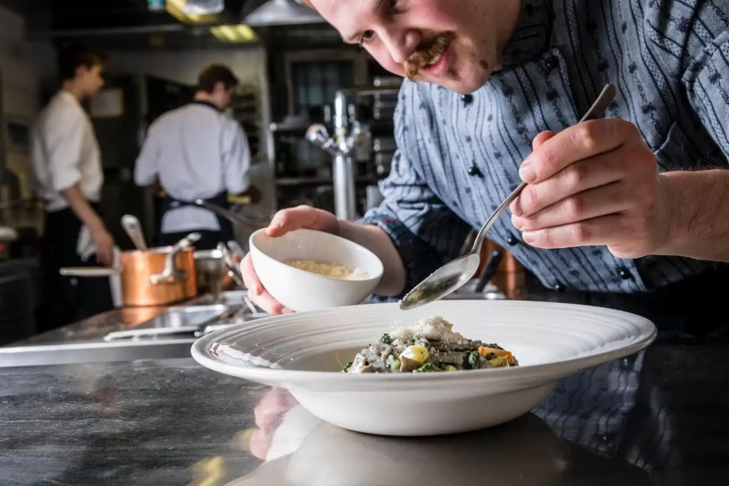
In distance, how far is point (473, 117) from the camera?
1.42 m

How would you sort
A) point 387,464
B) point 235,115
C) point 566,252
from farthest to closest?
point 235,115
point 566,252
point 387,464

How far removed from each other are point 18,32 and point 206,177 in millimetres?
1956

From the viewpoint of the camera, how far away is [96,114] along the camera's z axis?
6474mm

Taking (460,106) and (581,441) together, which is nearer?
(581,441)

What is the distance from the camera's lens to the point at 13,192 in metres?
5.36

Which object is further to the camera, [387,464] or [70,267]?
[70,267]

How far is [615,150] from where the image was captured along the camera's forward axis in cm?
70

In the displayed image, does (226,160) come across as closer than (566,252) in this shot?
No

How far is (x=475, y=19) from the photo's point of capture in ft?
3.94

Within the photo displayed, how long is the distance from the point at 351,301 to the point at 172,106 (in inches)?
234

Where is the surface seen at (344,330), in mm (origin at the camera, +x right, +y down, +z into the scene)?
(-23, 102, 856)

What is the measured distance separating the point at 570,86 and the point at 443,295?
58 centimetres

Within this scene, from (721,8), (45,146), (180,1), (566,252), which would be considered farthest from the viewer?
(180,1)

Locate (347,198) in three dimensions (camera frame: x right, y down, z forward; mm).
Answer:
(-70, -191, 3140)

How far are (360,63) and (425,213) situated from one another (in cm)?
502

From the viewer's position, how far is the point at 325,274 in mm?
1236

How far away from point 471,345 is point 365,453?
169mm

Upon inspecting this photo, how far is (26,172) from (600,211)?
18.4 ft

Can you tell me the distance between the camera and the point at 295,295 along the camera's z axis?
3.73ft

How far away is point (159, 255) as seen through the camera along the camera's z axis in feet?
7.64

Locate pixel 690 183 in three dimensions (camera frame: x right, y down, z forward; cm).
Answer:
(36, -7, 80)

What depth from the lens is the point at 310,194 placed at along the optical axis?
610 centimetres
